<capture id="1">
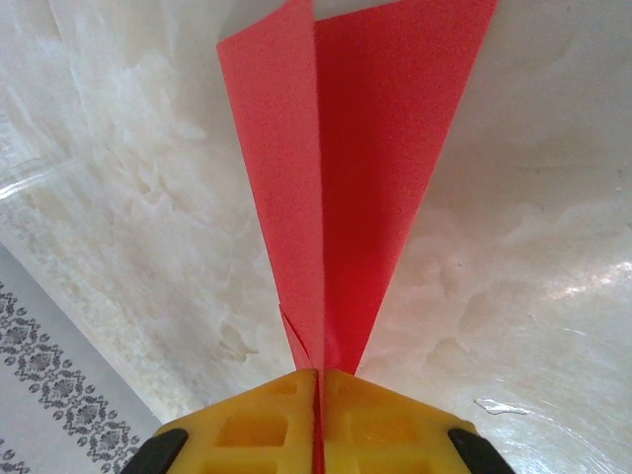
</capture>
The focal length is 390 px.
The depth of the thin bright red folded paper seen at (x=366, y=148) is 10cm.
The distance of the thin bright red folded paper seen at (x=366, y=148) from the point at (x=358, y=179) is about 1cm.
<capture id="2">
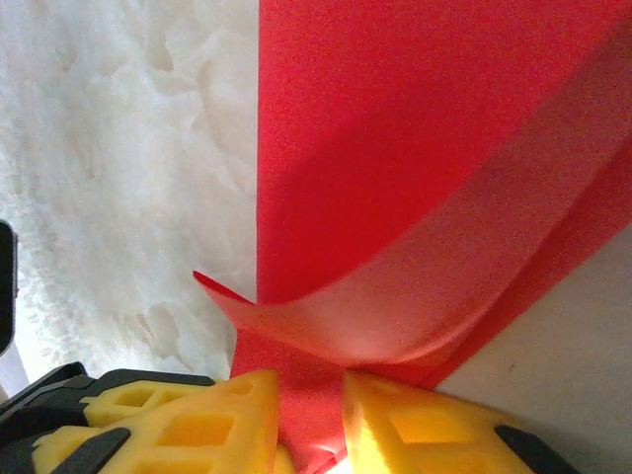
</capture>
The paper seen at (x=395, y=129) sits 6cm from the camera.
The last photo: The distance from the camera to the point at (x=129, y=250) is 17cm.
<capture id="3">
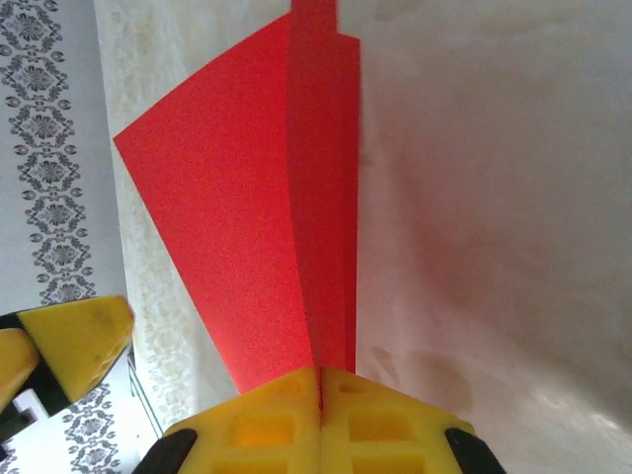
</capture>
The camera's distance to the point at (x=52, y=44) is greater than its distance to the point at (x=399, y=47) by 38cm.
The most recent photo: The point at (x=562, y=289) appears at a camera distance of 9cm.
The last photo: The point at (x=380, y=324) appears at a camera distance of 14cm.
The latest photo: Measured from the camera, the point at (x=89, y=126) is 54cm away.
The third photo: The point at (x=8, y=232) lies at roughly 51cm from the camera.
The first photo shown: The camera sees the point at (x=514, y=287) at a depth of 10cm.
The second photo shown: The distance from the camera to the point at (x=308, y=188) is 8cm.
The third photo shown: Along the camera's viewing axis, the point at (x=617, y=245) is 8cm out.
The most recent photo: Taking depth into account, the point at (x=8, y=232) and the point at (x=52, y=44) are 25cm apart.
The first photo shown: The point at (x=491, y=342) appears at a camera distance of 12cm.
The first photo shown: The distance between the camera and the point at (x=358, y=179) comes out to 11cm.
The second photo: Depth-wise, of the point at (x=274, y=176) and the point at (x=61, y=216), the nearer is the point at (x=274, y=176).
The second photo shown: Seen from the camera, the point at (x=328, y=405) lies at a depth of 9cm.
